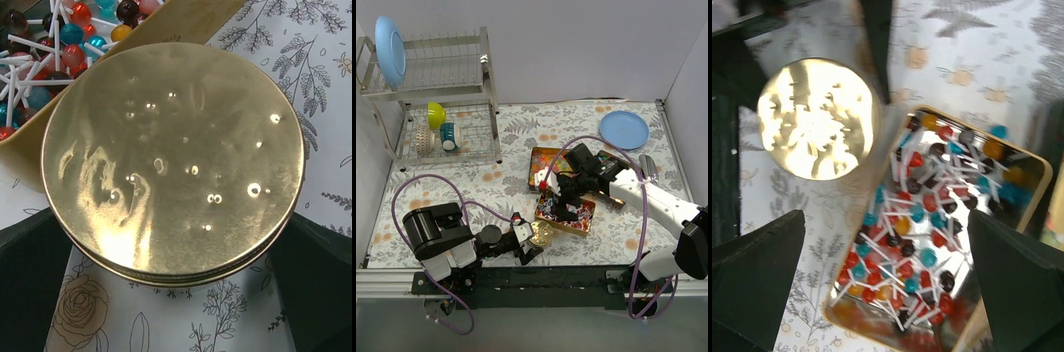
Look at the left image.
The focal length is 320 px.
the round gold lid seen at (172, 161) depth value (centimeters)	10
